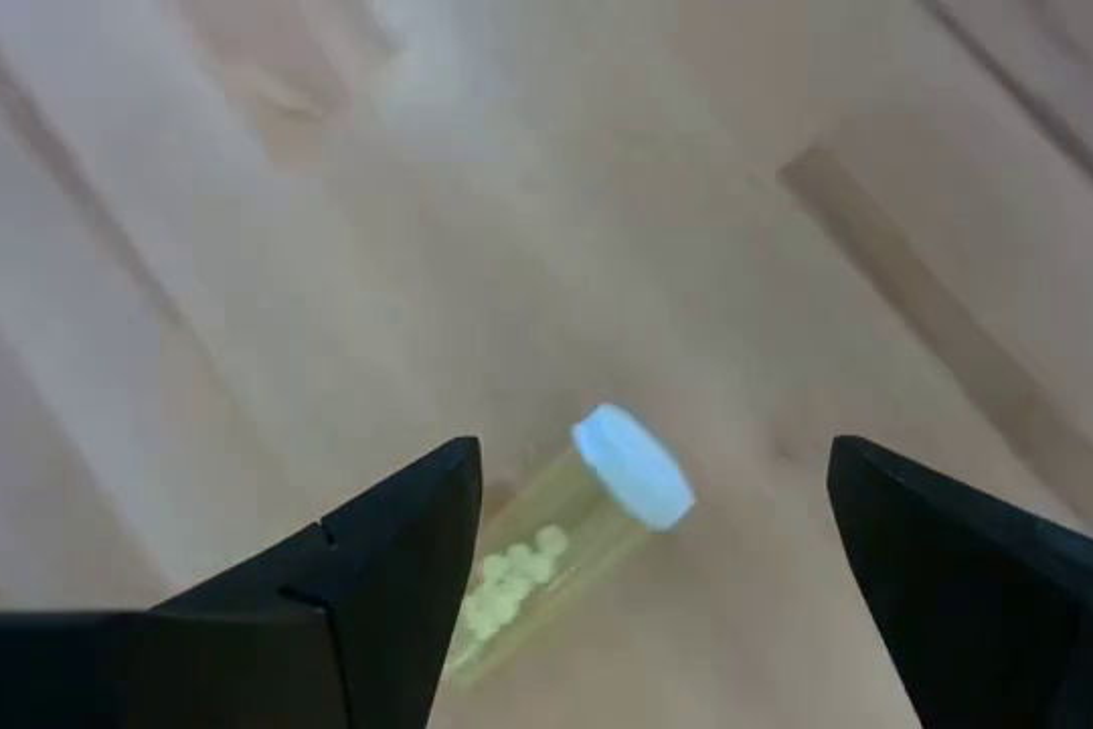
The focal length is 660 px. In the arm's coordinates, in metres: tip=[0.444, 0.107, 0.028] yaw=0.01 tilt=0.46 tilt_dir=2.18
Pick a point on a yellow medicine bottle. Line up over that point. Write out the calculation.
Yellow medicine bottle: at (543, 557)
Going straight down, the gripper lands at: (700, 445)
Error right in the image: about -0.035 m
Error up in the image: about -0.027 m
Image right, in the arm's axes = (cos(yaw), sin(yaw)) = (cos(0.01), sin(0.01)) = (1.000, 0.010)
Image up, in the arm's axes = (-sin(yaw), cos(yaw)) = (-0.010, 1.000)
Move = error right * image right + error up * image up = -0.035 * (1.000, 0.010) + (-0.027) * (-0.010, 1.000) = (-0.035, -0.027) m
New position = tip + move = (0.444, 0.107) + (-0.035, -0.027) = (0.409, 0.080) m
Distance to move = sqrt((-0.035)^2 + (-0.027)^2) = 0.044 m
Already lined up (within 0.02 m)? 0.044 >= 0.02, so no
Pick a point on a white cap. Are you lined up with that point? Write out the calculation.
White cap: at (634, 464)
Going straight down, the gripper lands at: (700, 445)
Error right in the image: about -0.012 m
Error up in the image: about -0.004 m
Image right, in the arm's axes = (cos(yaw), sin(yaw)) = (cos(0.01), sin(0.01)) = (1.000, 0.010)
Image up, in the arm's axes = (-sin(yaw), cos(yaw)) = (-0.010, 1.000)
Move = error right * image right + error up * image up = -0.012 * (1.000, 0.010) + (-0.004) * (-0.010, 1.000) = (-0.012, -0.004) m
New position = tip + move = (0.444, 0.107) + (-0.012, -0.004) = (0.432, 0.103) m
Distance to move = sqrt((-0.012)^2 + (-0.004)^2) = 0.013 m
Lined up (within 0.02 m)? 0.013 < 0.02, so yes
